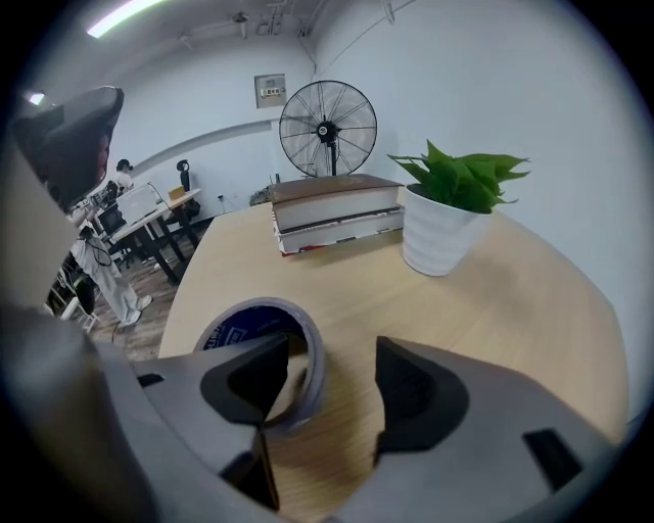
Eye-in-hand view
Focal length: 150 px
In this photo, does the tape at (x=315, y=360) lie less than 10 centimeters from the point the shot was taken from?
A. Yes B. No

A

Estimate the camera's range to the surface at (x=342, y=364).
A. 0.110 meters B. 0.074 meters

A

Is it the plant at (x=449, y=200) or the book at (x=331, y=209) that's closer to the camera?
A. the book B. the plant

B

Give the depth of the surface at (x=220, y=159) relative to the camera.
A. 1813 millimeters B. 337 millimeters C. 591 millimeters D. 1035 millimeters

A

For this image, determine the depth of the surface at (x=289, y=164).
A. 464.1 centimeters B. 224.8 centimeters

B

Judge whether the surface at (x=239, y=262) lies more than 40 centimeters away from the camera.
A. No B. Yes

A

